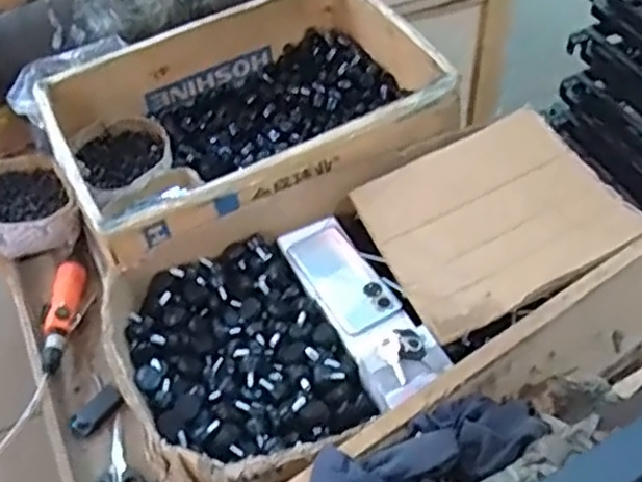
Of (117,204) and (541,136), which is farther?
(117,204)

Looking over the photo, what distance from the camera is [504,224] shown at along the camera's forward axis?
2.736 ft

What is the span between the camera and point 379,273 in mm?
864

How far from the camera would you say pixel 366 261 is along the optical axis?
2.865 feet

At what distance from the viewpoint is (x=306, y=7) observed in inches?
44.97

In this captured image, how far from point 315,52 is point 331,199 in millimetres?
344

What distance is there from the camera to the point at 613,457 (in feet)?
1.333

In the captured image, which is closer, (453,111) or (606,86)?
(453,111)

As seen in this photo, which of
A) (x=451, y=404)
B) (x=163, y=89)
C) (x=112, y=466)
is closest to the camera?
(x=451, y=404)

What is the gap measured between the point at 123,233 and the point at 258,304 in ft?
0.595

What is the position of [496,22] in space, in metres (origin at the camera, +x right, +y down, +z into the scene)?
(0.389, -0.483, 1.581)

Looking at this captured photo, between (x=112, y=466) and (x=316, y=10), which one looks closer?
(x=112, y=466)

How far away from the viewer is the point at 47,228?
1024 mm

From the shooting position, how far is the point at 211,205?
85.6cm

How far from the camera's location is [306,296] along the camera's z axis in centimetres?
85.6

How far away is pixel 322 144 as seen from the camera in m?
0.889

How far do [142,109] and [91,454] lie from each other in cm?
52.8

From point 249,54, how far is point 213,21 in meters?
0.077

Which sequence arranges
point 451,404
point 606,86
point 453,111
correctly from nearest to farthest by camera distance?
point 451,404 < point 453,111 < point 606,86

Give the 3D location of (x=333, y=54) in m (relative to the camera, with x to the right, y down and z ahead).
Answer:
(0.020, -0.301, 1.146)

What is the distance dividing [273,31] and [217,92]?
132 mm

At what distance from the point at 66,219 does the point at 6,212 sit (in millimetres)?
97

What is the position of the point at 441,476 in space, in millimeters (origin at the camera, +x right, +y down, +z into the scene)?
(104, 202, 601)
